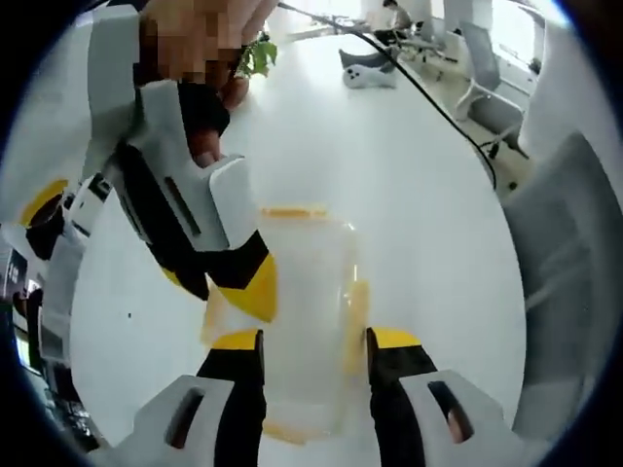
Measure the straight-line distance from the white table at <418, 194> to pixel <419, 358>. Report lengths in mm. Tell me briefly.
From the white table at <418, 194> to pixel <419, 358> it is 218mm.

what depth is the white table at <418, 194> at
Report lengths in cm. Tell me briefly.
The camera is separated from the white table at <418, 194> by 23.7cm.

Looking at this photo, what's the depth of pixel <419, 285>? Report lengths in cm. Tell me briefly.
Pixel <419, 285> sits 18.7cm from the camera.

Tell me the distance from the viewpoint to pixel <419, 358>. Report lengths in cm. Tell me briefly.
The z-distance from the camera to pixel <419, 358> is 6.5cm.

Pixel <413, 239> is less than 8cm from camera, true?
Nope

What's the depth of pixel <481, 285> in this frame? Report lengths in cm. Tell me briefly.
In this image, the depth of pixel <481, 285> is roughly 16.8cm.

